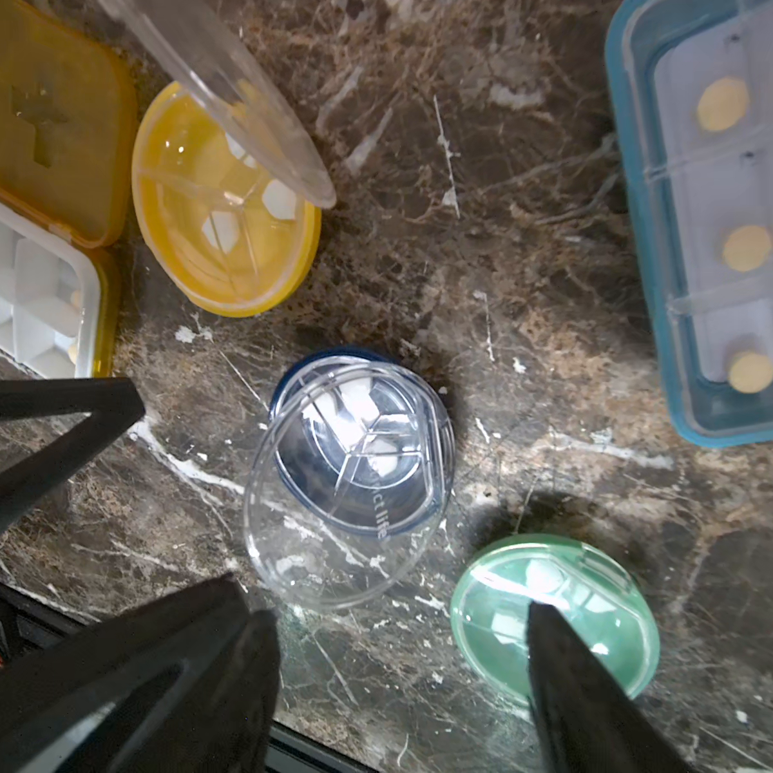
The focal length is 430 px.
State the lateral offset of the white insert at pixel column 15, row 283 with respect to the gripper tips. (in cm) Round it.
=> left: 17
To aim the TCP right at the white insert at pixel column 15, row 283, is that up or down in the image?
=> up
Depth of the white insert at pixel column 15, row 283 from the viewer? (in cm) Round it.
=> 19
